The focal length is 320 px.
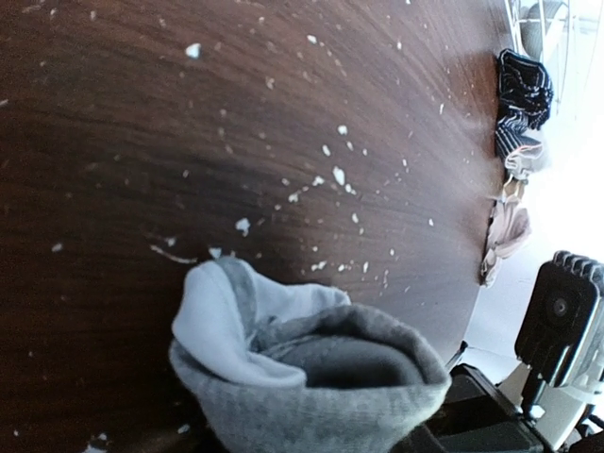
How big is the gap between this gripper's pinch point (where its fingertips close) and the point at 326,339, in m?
0.027

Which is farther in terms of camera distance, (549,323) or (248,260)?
(549,323)

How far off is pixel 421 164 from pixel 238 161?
0.366ft

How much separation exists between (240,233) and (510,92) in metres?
0.341

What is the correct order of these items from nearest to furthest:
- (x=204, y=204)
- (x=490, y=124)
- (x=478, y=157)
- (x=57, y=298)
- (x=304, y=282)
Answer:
(x=57, y=298)
(x=204, y=204)
(x=304, y=282)
(x=478, y=157)
(x=490, y=124)

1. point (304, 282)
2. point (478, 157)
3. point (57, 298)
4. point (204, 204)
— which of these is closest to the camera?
point (57, 298)

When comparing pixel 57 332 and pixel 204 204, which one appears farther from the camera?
pixel 204 204

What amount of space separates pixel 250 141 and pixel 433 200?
14.0cm

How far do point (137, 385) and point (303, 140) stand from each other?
77 mm

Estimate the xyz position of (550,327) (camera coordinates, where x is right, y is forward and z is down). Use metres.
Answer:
(0.103, 0.106, 0.039)

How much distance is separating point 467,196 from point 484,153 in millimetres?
66

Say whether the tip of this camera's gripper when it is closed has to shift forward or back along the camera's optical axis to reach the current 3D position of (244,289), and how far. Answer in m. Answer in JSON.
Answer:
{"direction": "back", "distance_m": 0.019}

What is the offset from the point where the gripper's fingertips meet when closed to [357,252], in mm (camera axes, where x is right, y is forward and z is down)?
(17, 29, -46)

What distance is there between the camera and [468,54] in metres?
0.189

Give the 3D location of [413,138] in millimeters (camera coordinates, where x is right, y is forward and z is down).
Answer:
(48, 139, -46)

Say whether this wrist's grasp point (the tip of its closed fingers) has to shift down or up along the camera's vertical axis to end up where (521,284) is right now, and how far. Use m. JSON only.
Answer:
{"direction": "down", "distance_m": 0.036}

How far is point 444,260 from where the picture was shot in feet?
0.768

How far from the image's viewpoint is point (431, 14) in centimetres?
13.1

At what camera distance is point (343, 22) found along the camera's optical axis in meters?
0.085

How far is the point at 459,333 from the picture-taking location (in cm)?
42.6

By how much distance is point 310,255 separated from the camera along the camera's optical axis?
0.101m

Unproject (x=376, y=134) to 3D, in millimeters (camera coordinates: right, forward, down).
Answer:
(24, 113, -38)

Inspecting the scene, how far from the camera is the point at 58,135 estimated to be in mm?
40

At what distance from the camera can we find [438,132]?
0.537 ft

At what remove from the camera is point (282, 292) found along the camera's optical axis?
0.286 ft

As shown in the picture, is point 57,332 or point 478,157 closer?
point 57,332

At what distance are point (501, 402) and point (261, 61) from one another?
170mm
